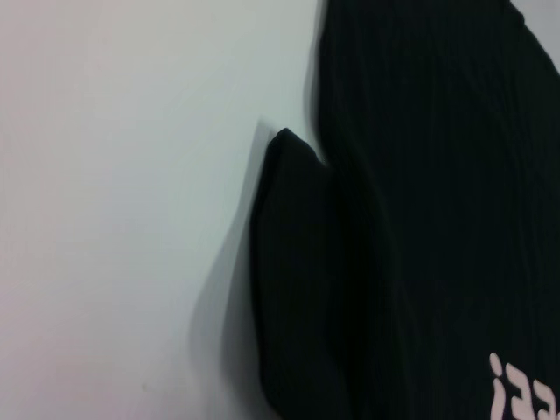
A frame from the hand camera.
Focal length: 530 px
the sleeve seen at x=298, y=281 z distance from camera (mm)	213
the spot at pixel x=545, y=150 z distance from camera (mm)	508
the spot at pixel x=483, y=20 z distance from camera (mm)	491
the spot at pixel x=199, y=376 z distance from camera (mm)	174
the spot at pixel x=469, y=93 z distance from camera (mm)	416
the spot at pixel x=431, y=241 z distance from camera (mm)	304
